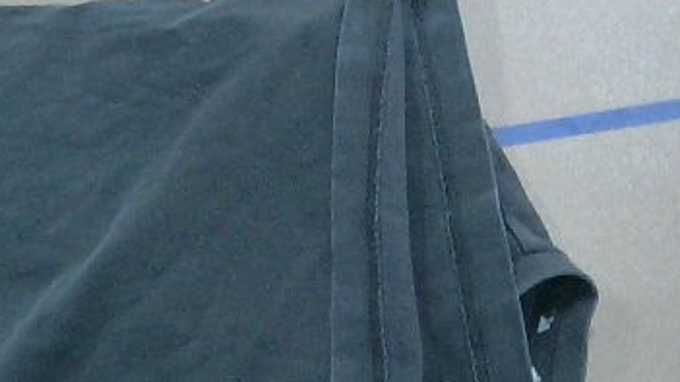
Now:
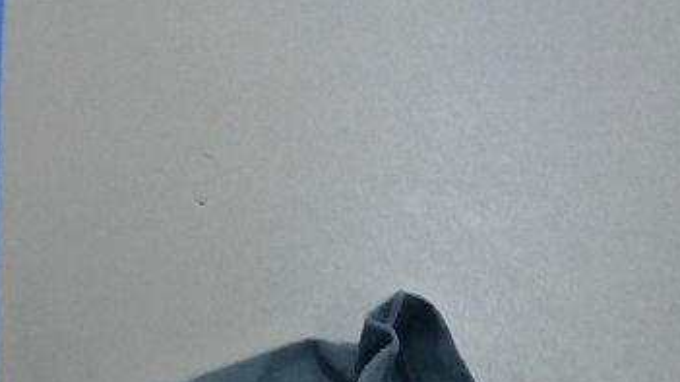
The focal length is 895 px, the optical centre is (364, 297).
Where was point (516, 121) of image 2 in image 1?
out of view
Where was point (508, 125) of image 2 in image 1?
out of view
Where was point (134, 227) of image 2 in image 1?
out of view
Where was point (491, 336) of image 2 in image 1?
out of view
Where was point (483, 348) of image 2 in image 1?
out of view
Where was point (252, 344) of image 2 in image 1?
out of view
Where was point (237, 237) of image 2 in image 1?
out of view
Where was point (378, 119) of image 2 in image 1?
out of view
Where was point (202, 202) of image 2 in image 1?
out of view
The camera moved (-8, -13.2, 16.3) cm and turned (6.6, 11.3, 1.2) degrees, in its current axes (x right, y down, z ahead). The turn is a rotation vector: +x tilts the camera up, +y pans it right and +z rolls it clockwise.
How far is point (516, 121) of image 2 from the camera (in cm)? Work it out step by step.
Match in image 1: out of view, so can't triangulate
Depth by eye: about 33.5 cm
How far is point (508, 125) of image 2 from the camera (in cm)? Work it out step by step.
Match in image 1: out of view, so can't triangulate
Depth by eye: about 33.4 cm
